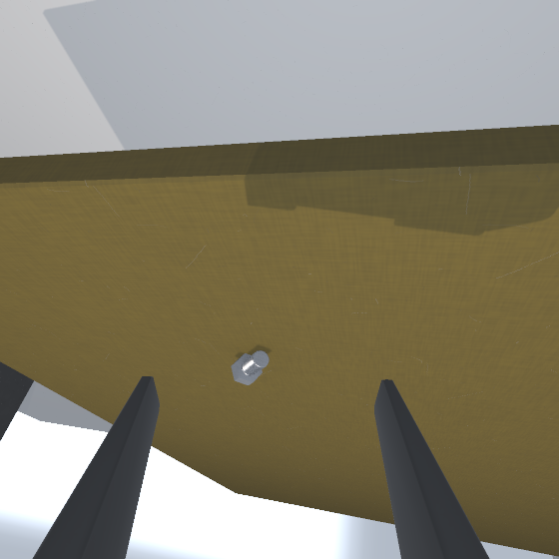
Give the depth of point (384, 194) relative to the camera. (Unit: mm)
190
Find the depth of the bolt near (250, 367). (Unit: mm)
359
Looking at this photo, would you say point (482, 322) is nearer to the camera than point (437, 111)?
Yes
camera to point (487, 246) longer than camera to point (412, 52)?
No
